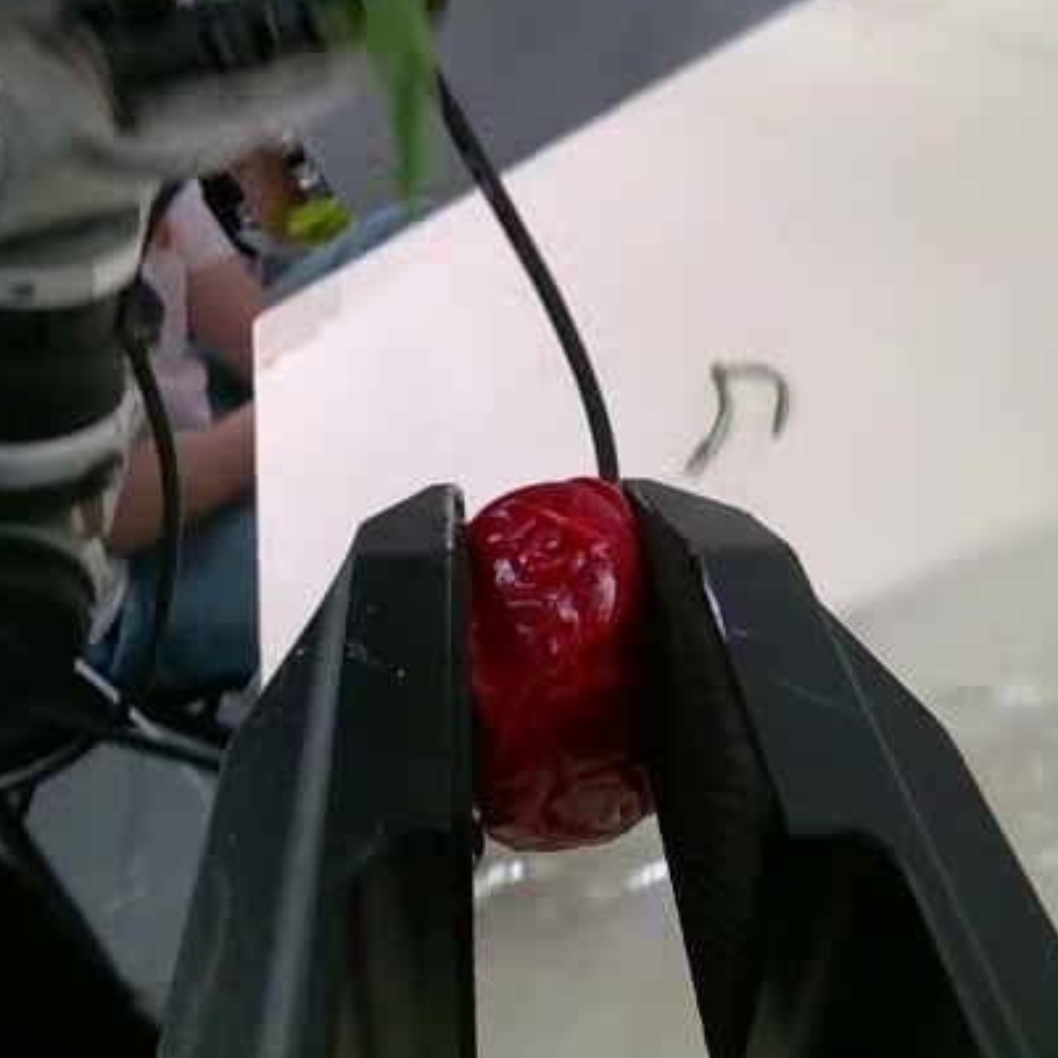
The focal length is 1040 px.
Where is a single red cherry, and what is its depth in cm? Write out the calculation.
Pixel: (552, 660)
Opposite edges: (552, 484), (564, 848)
Size in pixels = √((564 - 552)² + (848 - 484)²) = 364 px
Actual size ≈ 3.0 cm
Depth = focal length × actual size / size in pixels = 1040 × 3.0 / 364 = 8.6 cm
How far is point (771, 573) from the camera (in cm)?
7.4
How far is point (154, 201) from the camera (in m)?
0.239
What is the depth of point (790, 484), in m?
0.314
